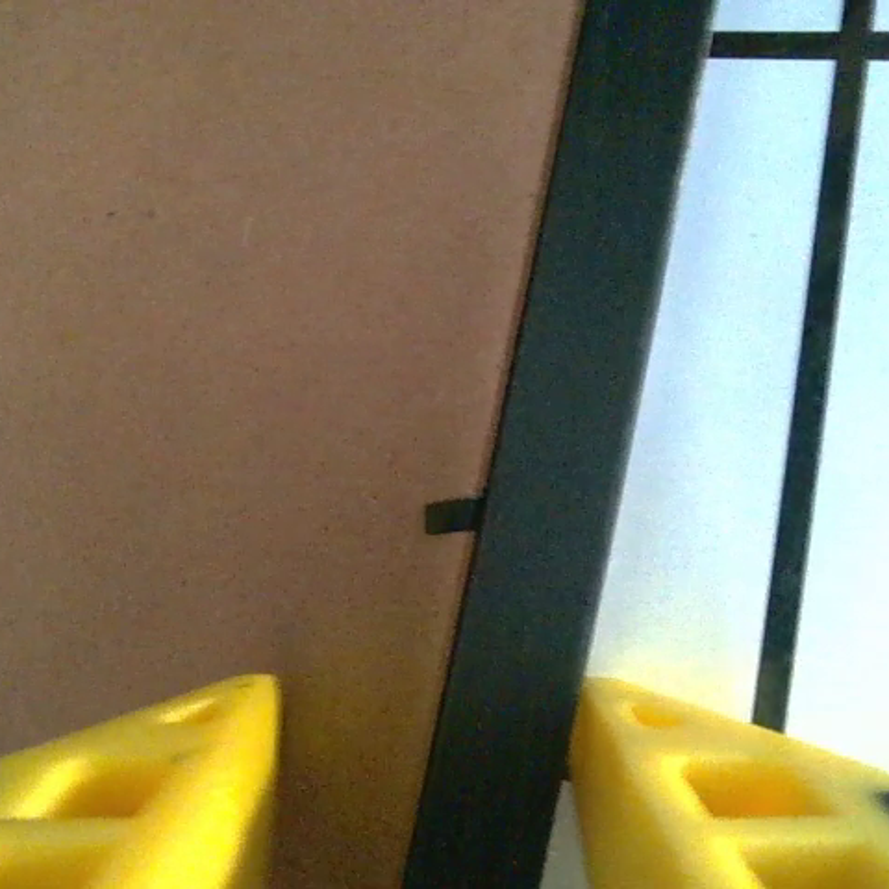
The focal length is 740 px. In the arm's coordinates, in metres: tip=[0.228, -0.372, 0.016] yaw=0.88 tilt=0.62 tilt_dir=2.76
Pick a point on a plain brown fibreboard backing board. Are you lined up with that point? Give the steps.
Plain brown fibreboard backing board: at (176, 263)
Where the gripper would land, going straight down: (424, 715)
Gap right in the image ≈ -0.038 m
Gap up in the image ≈ 0.063 m
Image right, in the arm's axes = (cos(yaw), sin(yaw)) = (cos(0.88), sin(0.88)) = (0.637, 0.771)
Image up, in the arm's axes = (-sin(yaw), cos(yaw)) = (-0.771, 0.637)
Move = gap right · image right + gap up · image up = -0.038 · (0.637, 0.771) + 0.063 · (-0.771, 0.637) = (-0.073, 0.011) m
Target = tip + move = (0.228, -0.372) + (-0.073, 0.011) = (0.155, -0.361) m
Length of the move = √((-0.073)² + 0.011²) = 0.074 m
Lined up (within 0.02 m)? 0.074 ≥ 0.02, so no
